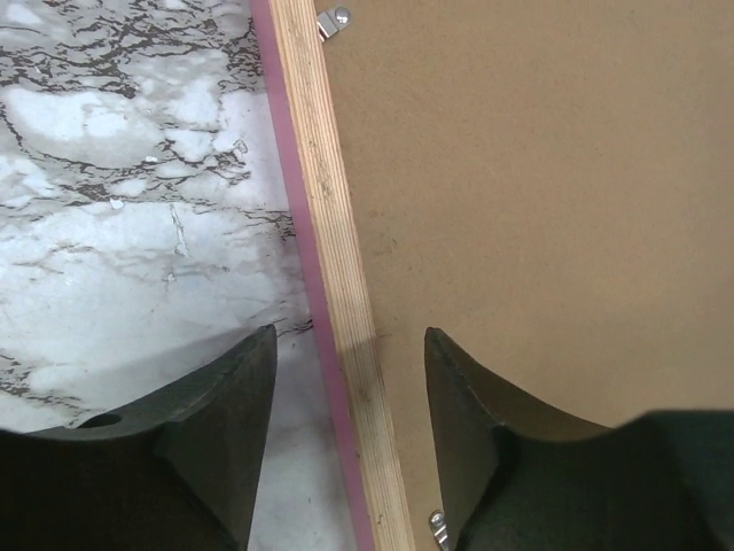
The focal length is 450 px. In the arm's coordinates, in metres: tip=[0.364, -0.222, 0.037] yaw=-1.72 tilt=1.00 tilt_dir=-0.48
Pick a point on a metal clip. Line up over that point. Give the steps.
Metal clip: at (333, 20)
Where the gripper would land: (345, 337)
Error right in the picture ≈ -0.003 m
Error up in the picture ≈ 0.113 m
Picture right, in the arm's axes = (cos(yaw), sin(yaw)) = (cos(-1.72), sin(-1.72)) = (-0.149, -0.989)
Picture up, in the arm's axes = (-sin(yaw), cos(yaw)) = (0.989, -0.149)
Move = error right × picture right + error up × picture up = -0.003 × (-0.149, -0.989) + 0.113 × (0.989, -0.149) = (0.112, -0.014) m
Goal = tip + move = (0.364, -0.222) + (0.112, -0.014) = (0.476, -0.236) m
Distance to move = √(0.112² + (-0.014)²) = 0.113 m
Lined up before moving (within 0.02 m)? 0.113 ≥ 0.02, so no
